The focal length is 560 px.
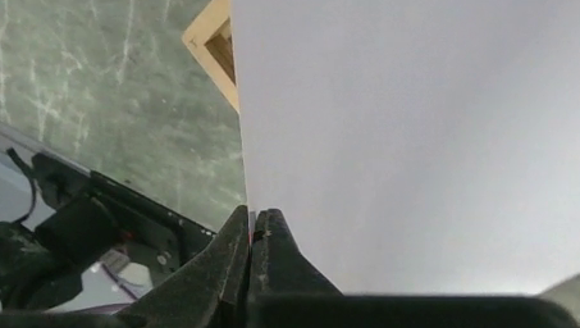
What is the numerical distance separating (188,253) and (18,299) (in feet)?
0.48

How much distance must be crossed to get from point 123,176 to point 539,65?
1.241 feet

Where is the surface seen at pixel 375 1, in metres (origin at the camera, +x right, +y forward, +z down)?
(0.046, 0.293, -0.086)

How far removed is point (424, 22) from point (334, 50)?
0.06 meters

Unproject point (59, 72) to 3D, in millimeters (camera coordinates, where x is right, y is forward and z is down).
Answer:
(-204, 485, -81)

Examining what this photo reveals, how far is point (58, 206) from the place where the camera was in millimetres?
585

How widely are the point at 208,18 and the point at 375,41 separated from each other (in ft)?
0.35

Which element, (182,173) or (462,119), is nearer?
(462,119)

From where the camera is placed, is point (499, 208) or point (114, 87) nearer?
point (499, 208)

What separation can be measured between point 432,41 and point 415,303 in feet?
0.90

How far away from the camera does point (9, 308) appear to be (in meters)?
0.44

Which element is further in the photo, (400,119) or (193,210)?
(193,210)

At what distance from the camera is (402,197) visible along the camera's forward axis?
1.155ft

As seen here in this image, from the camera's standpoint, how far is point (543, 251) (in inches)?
12.54

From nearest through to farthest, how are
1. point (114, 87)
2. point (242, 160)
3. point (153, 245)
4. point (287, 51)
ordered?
point (287, 51), point (242, 160), point (114, 87), point (153, 245)

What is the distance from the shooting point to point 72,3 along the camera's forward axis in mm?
425

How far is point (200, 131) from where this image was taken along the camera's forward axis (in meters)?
0.42

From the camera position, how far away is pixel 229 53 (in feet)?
1.15

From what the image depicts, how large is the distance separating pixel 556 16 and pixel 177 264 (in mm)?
394

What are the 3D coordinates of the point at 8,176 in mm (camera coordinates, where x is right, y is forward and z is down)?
(-330, 643, 14)

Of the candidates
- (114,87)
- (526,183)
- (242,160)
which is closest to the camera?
(526,183)

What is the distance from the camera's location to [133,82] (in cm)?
43.7

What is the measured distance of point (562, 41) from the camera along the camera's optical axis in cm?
25.6
